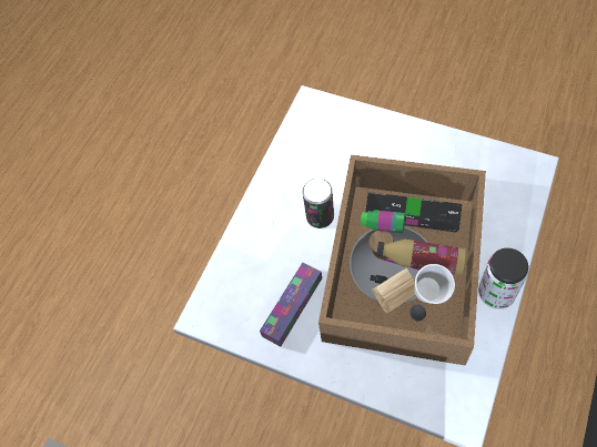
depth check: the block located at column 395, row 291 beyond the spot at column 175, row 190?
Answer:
No.
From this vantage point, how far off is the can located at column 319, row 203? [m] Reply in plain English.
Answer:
Roughly 1.4 meters from the viewpoint.
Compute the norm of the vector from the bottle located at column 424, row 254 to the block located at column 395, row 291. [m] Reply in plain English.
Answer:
Around 0.1 meters, point to point.
